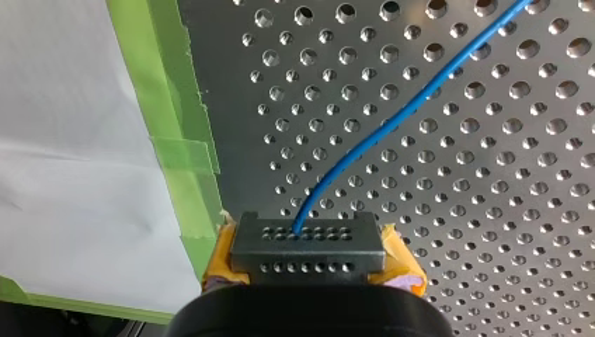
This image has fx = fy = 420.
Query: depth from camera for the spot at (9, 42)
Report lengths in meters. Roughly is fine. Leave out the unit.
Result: 0.26
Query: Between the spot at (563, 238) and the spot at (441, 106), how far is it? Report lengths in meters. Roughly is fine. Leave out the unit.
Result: 0.12
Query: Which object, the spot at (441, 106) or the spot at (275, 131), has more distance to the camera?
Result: spot at (275, 131)
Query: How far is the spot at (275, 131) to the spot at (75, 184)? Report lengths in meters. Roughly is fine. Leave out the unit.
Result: 0.18
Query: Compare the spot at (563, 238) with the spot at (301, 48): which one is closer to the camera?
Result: spot at (301, 48)
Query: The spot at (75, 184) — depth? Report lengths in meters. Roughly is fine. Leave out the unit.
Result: 0.33
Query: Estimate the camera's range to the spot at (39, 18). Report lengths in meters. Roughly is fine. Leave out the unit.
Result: 0.24
